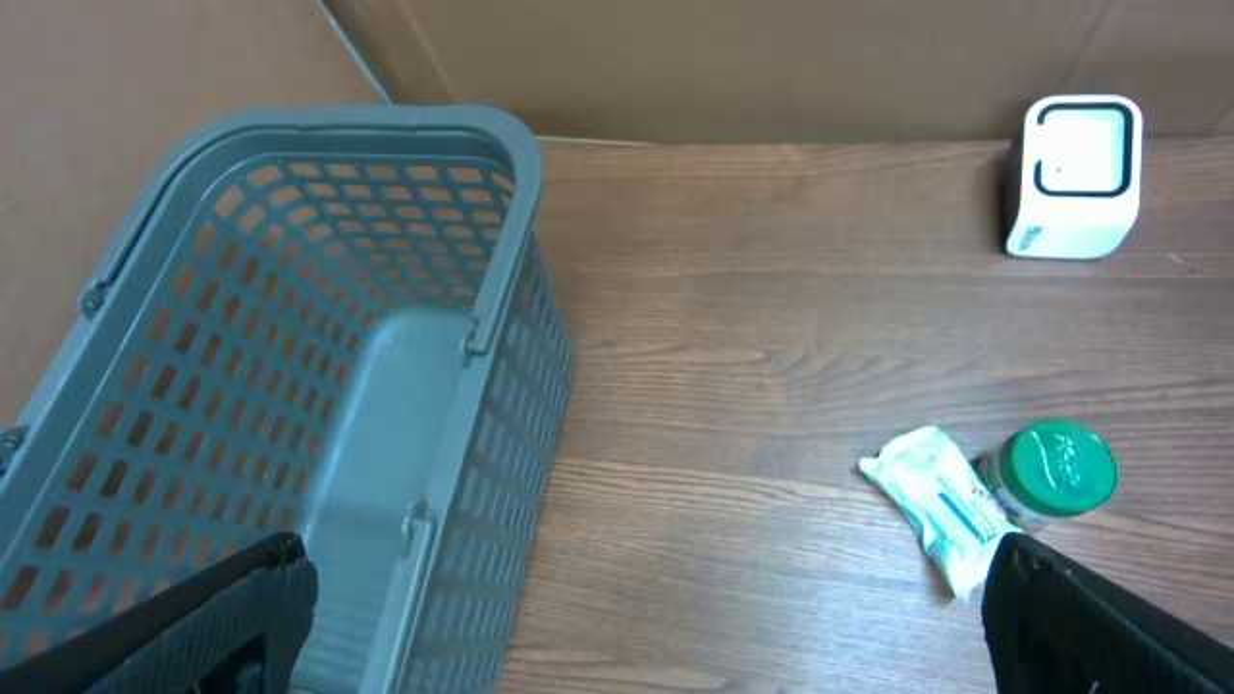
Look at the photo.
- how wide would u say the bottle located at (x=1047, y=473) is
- 80 mm
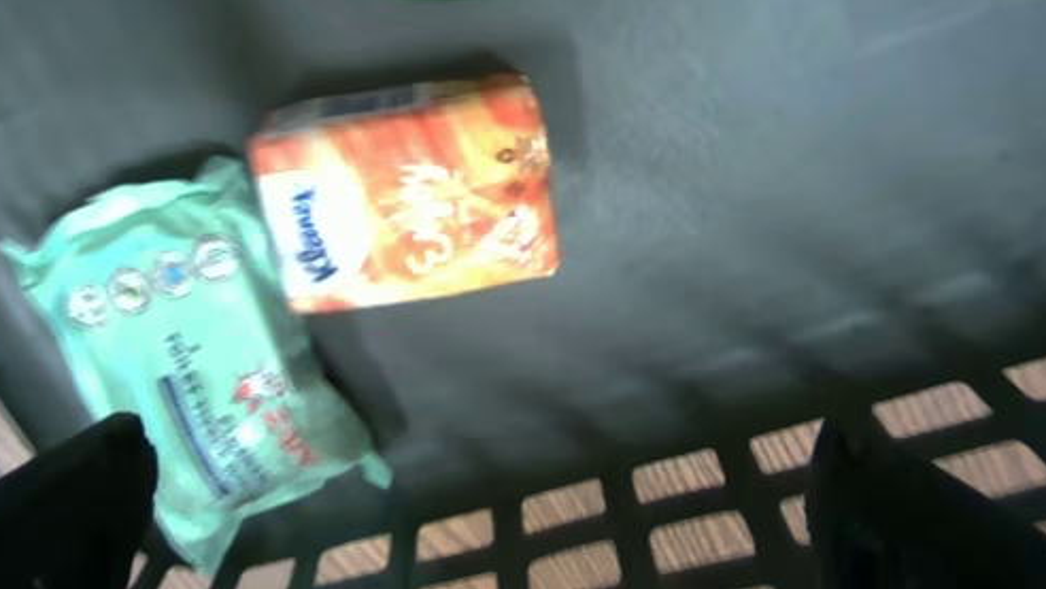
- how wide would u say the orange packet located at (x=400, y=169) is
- 75 mm
